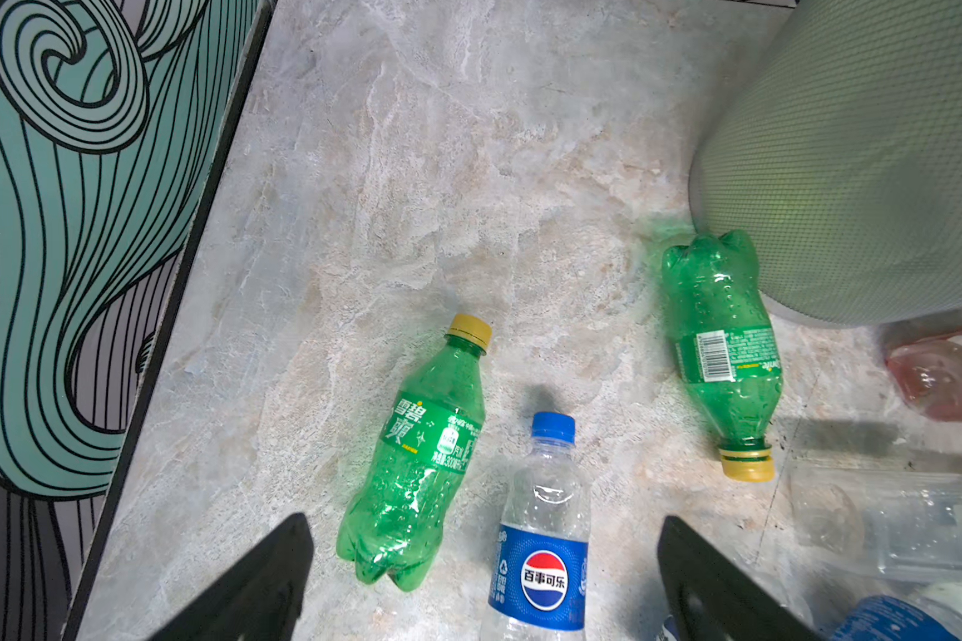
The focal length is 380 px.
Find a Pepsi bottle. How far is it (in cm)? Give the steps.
Location: (538, 588)
Opposite edges: (500, 525), (589, 529)
Apparent size = √((589 - 500)² + (529 - 525)²) = 89 px
Physical size ≈ 5.4 cm
Depth = focal length × physical size / apparent size = 380 × 5.4 / 89 = 23.1 cm
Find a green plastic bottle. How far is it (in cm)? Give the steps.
Location: (389, 537)
Opposite edges: (380, 433), (465, 470)
Apparent size = √((465 - 380)² + (470 - 433)²) = 93 px
Physical size ≈ 5.7 cm
Depth = focal length × physical size / apparent size = 380 × 5.7 / 93 = 23.3 cm
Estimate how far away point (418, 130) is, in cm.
35.0
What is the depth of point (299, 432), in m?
0.281
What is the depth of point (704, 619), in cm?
7.7
